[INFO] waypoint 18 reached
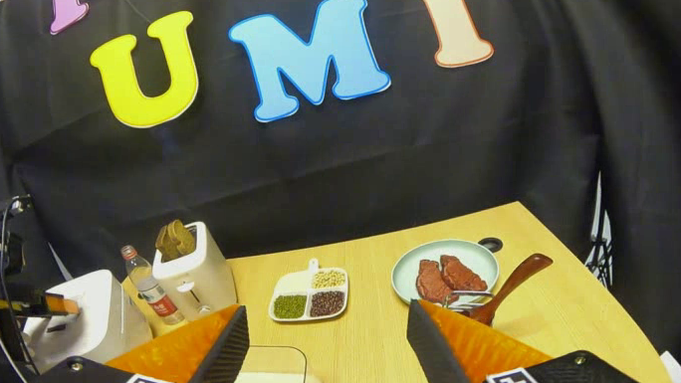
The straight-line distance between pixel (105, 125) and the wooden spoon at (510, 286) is 99.3 centimetres.
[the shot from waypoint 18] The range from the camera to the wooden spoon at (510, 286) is 34.4 centimetres.
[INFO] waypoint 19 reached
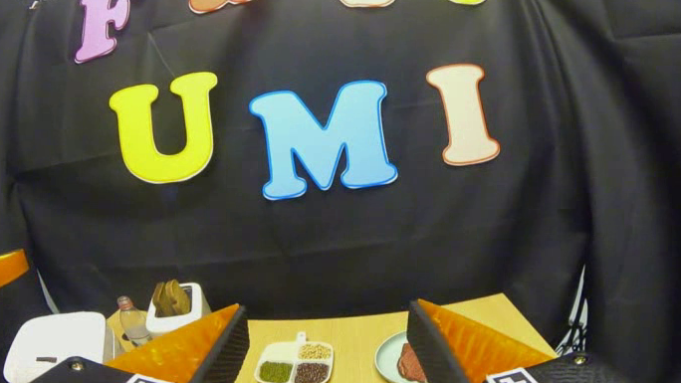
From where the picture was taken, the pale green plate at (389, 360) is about 55.1 centimetres away.
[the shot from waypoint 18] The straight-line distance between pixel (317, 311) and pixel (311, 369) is 13.5 centimetres.
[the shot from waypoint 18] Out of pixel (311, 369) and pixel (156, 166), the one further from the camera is pixel (156, 166).
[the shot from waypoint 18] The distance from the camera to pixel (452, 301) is 45.8 centimetres.
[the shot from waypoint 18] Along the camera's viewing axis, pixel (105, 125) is 69.7 centimetres out.
